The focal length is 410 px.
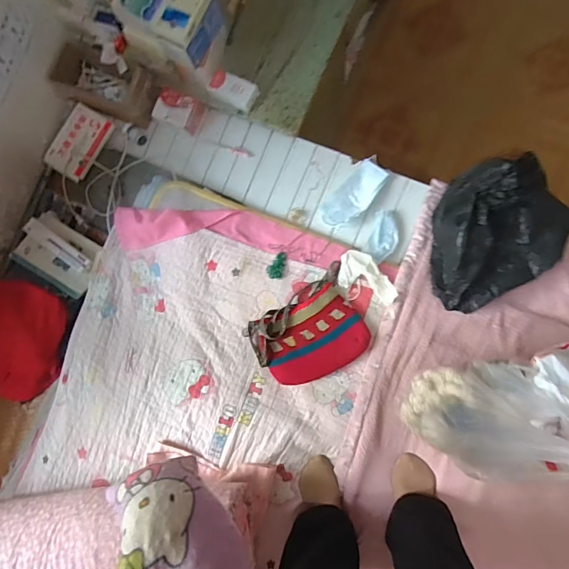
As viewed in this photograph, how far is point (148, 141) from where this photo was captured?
1.00 metres

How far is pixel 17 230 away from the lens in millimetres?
1018

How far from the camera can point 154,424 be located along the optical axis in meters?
0.93

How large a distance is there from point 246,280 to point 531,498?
2.436ft

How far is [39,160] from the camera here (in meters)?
0.99

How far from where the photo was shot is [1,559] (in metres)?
0.76

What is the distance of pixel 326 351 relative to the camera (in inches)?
34.92

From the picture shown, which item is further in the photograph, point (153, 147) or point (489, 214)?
point (153, 147)

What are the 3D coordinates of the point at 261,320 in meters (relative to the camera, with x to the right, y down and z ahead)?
(-0.052, 0.080, 0.902)

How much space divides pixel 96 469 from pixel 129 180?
2.255 feet

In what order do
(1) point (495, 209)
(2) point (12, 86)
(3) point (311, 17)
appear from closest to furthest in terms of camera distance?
(1) point (495, 209) → (2) point (12, 86) → (3) point (311, 17)

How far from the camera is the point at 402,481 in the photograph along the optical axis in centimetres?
86.4

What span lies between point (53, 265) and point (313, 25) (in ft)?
2.75

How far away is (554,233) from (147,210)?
864 mm

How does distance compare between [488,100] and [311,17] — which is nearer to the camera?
[311,17]

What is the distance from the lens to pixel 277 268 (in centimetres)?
92.2

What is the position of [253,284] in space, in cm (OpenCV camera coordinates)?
(-7.0, 0.1, 92.5)

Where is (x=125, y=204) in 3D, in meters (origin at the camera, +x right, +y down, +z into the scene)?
(-0.385, -0.193, 0.982)

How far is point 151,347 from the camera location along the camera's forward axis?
3.109 ft

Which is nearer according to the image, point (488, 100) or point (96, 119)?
point (96, 119)

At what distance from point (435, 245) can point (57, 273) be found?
88.2 centimetres

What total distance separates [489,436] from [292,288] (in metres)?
0.47

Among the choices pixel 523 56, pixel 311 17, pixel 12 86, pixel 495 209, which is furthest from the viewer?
pixel 523 56
